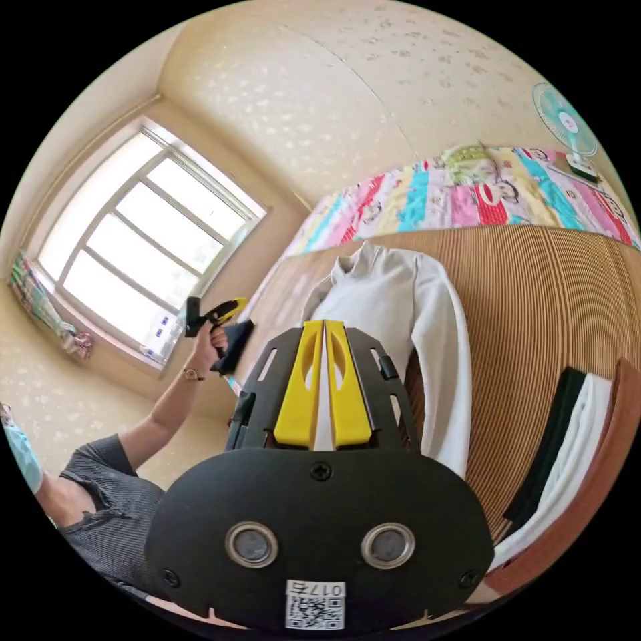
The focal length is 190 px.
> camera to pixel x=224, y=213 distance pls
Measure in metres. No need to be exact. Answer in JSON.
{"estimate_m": 1.54}
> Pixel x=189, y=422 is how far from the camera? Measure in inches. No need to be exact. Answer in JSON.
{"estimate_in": 53}
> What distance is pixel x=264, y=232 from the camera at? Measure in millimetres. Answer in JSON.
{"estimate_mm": 1613}
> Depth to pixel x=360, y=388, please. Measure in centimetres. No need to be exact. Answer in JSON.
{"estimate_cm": 8}
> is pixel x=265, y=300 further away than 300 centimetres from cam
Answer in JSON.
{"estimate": false}
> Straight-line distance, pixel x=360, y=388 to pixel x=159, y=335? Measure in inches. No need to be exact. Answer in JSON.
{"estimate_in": 74}
